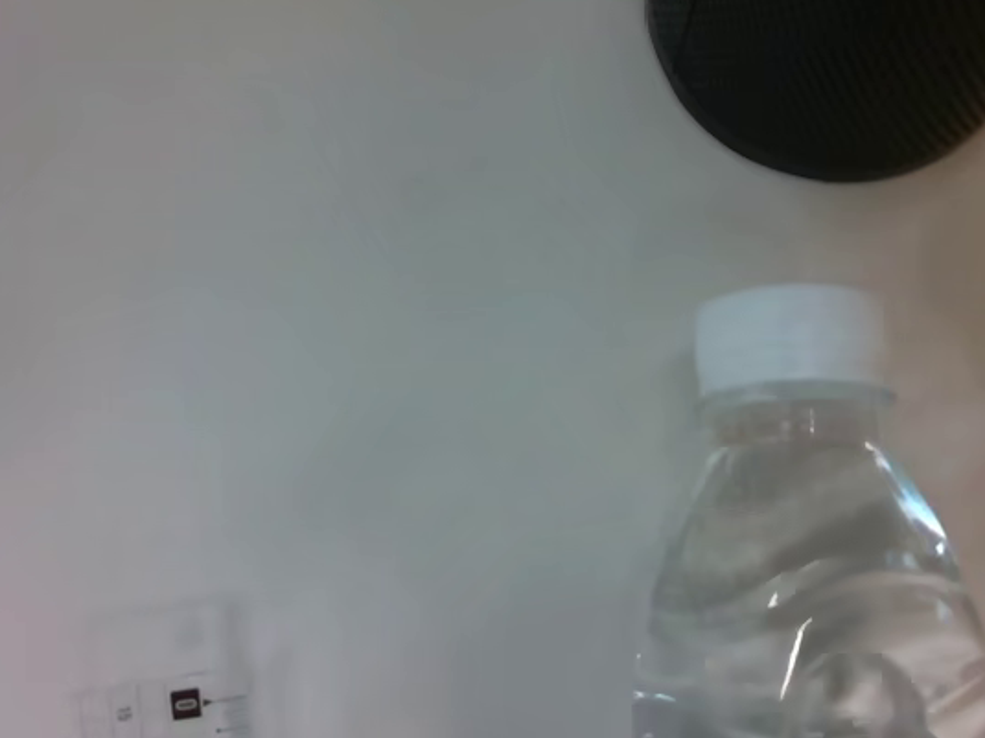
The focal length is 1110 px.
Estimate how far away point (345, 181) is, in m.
0.231
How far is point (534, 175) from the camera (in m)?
0.231
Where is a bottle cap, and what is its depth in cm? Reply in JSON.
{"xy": [776, 332], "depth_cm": 21.4}
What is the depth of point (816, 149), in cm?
21.6
